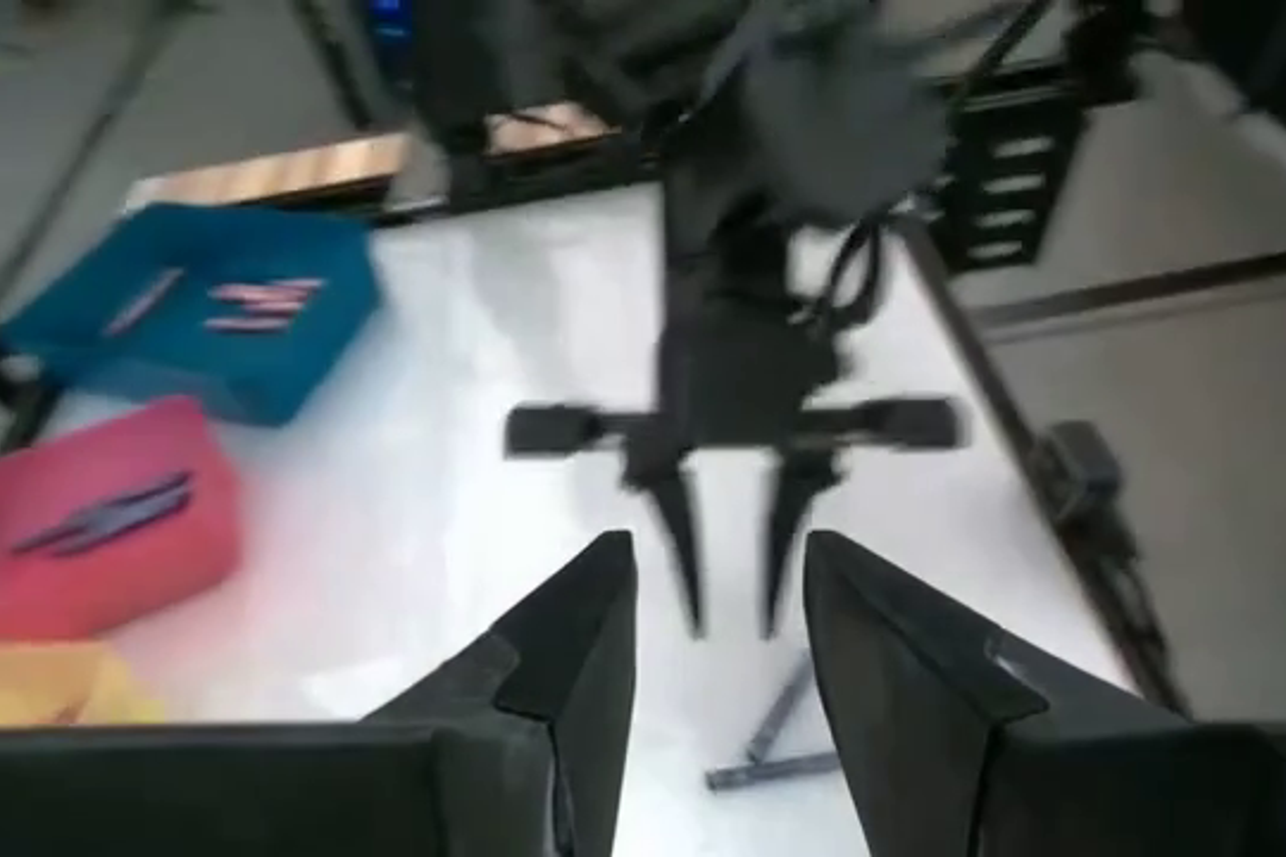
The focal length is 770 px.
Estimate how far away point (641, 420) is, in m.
0.344
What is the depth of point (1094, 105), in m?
0.734
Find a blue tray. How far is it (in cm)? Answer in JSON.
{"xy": [251, 372], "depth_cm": 55.8}
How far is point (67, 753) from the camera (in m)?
0.035
